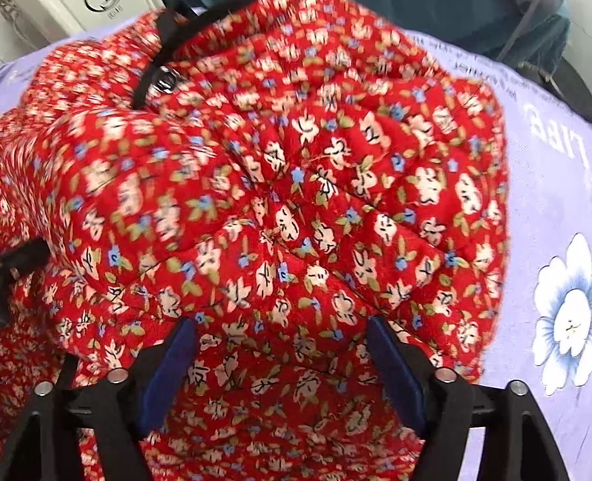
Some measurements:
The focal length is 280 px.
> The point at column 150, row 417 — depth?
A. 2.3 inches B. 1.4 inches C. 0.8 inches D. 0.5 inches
A.
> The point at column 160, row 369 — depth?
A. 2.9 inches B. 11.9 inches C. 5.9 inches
A.
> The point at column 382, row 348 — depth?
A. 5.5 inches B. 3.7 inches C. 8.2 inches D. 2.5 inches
B.
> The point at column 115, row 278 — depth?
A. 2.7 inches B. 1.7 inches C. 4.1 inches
C.
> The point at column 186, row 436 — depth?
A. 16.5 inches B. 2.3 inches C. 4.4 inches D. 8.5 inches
C.
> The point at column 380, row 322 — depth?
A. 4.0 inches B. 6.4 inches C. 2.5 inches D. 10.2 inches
A.
